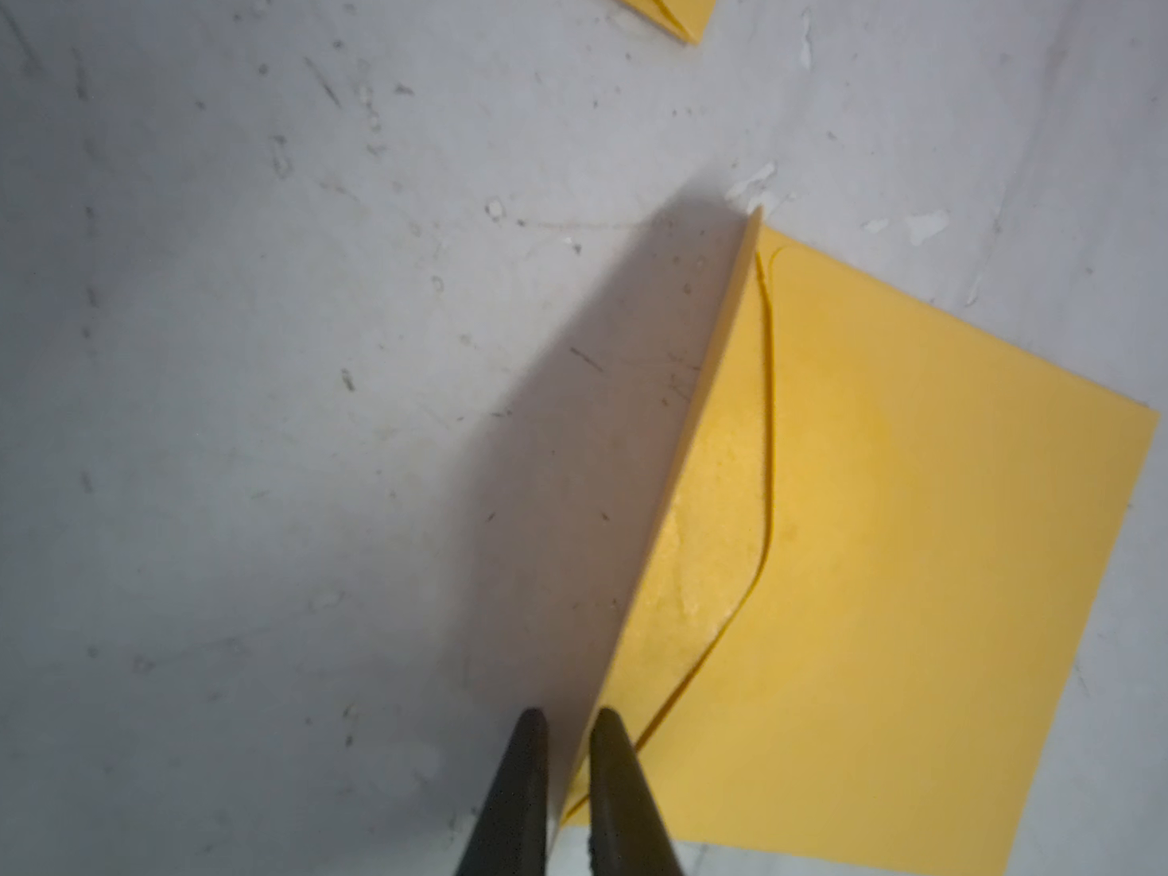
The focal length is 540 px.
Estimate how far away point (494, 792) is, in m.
0.074
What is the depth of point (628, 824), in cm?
6.8
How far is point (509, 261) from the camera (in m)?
0.088
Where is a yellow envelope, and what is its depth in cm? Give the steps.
Location: (903, 480)
Opposite edges: (774, 851), (955, 318)
Size in the image = √((955 − 774)² + (851 − 318)²) = 563 px
Physical size ≈ 11.0 cm
Depth = focal length × physical size / size in the image = 540 × 11.0 / 563 = 10.6 cm
